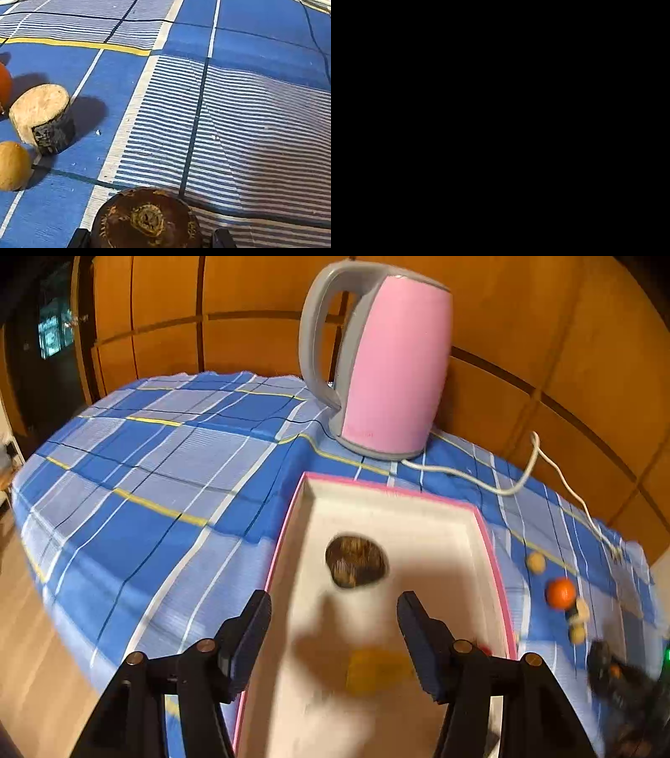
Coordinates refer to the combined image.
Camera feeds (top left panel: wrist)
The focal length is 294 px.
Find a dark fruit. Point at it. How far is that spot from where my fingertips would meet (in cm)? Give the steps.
Where the fingertips would meet: pixel (153, 238), depth ≈ 12.9 cm
Dark fruit: pixel (146, 238), depth ≈ 10.1 cm
Forward = object depth - fingertip depth = 10.1 - 12.9 = -2.8 cm
Right of the fingertips ≈ -0.3 cm
Down from the fingertips ≈ -0.8 cm
Distance = sqrt(forward^2 + right^2 + down^2) = sqrt((-2.8)^2 + (-0.3)^2 + (-0.8)^2) = 2.9 cm
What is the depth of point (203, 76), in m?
0.184
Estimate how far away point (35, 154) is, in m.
0.149
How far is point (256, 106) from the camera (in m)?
0.168
